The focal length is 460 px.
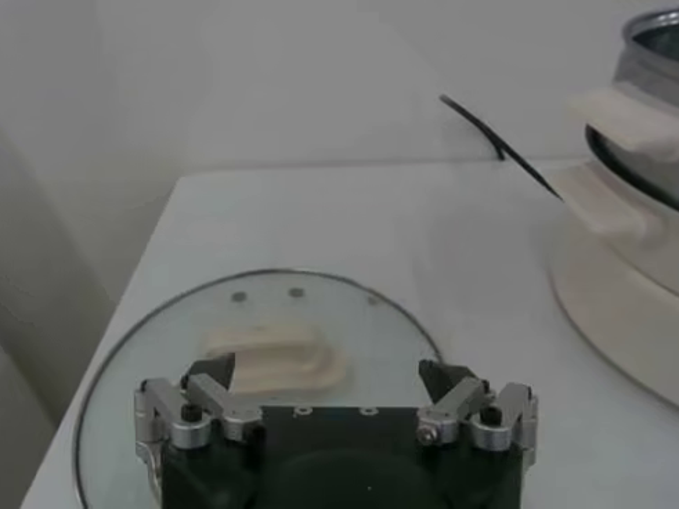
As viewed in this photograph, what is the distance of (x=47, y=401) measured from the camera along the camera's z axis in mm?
922

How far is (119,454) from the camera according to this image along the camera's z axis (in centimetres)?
30.3

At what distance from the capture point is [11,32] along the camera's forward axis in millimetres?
504

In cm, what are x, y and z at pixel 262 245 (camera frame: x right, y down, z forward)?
(-8.5, -1.0, 49.4)

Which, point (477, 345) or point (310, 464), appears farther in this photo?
point (477, 345)

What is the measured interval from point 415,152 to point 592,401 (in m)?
0.388

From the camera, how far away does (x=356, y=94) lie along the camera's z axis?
22.95 inches

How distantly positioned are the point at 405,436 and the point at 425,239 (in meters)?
0.371

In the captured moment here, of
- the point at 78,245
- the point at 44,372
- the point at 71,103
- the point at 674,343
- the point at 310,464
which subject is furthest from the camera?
the point at 44,372

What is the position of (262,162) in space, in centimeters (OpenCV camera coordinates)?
(-10.9, -12.8, 62.9)

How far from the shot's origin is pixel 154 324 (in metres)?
0.394

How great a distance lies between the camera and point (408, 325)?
1.301 feet

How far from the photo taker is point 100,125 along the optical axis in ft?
1.899

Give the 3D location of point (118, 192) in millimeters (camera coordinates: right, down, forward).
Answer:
(-323, -90, 639)

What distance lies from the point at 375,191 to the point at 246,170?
0.183 m

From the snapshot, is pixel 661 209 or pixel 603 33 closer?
pixel 661 209

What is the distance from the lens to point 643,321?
1.115 feet

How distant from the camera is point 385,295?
435mm

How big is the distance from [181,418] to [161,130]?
0.532 meters

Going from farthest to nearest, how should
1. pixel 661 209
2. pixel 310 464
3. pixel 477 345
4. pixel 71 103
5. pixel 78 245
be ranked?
pixel 78 245 > pixel 71 103 > pixel 477 345 > pixel 661 209 > pixel 310 464

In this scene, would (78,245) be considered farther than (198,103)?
Yes

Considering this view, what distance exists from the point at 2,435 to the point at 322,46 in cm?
71.4

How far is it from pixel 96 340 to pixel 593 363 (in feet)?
2.611
